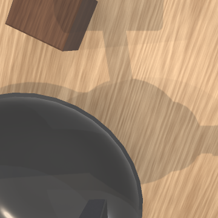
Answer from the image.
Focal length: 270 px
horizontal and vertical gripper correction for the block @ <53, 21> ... 7.4 cm to the left, then 10.2 cm up
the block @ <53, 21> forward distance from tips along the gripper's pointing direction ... 6.5 cm
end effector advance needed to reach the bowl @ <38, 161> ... 10.9 cm
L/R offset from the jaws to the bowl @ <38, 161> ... 11.0 cm to the left
